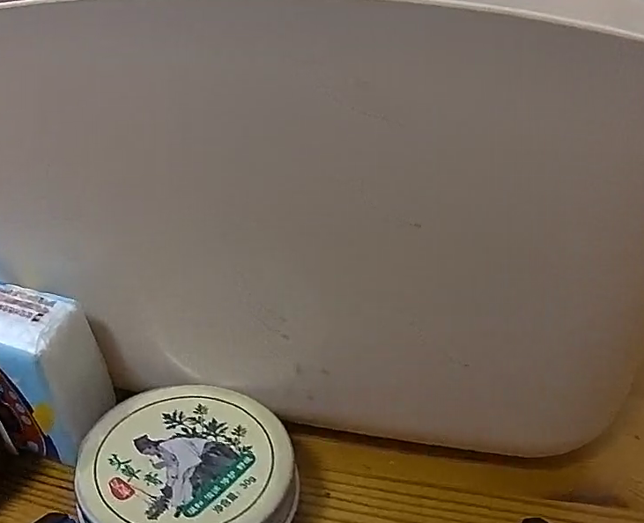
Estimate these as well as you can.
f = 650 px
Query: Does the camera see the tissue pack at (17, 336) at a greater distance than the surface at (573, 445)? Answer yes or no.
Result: No.
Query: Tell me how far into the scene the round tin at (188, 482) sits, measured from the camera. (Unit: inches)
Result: About 5.6 inches.
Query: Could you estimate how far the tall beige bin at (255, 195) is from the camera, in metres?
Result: About 0.134 metres.
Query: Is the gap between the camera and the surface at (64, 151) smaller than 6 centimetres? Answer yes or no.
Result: No.
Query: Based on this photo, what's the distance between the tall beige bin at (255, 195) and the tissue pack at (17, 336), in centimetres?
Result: About 6.6 centimetres.
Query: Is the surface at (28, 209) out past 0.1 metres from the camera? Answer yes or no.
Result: Yes.
